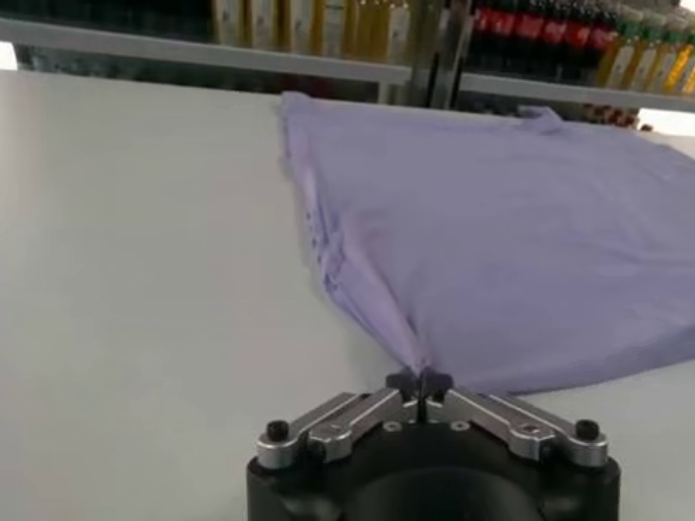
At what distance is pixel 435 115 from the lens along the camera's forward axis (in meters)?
0.59

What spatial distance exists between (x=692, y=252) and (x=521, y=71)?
927 mm

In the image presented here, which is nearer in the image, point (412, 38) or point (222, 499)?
point (222, 499)

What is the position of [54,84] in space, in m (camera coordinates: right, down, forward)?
(-0.293, -0.177, 0.496)

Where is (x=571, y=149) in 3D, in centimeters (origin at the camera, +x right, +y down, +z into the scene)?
(27.1, -13.5, 54.4)

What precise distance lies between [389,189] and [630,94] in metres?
1.15

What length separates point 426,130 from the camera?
20.62 inches

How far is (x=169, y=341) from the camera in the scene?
0.774 ft

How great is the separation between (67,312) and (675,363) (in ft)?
1.10

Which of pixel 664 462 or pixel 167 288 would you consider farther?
pixel 167 288

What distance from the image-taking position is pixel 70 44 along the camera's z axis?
3.088 feet

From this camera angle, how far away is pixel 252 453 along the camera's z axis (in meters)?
0.19

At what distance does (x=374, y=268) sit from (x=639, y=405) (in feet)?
0.53

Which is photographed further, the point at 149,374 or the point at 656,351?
the point at 656,351

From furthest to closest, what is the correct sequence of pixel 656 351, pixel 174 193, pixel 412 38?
1. pixel 412 38
2. pixel 174 193
3. pixel 656 351

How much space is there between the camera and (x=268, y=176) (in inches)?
15.59

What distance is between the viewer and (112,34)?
93.3 centimetres

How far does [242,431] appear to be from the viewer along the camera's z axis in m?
0.20

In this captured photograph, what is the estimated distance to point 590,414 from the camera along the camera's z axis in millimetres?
218

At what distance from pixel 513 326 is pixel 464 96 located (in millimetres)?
1190

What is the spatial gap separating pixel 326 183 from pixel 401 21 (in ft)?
2.64

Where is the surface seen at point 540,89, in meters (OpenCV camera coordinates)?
(0.490, -0.433, 1.151)

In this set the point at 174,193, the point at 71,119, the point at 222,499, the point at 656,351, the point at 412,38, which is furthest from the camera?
the point at 412,38
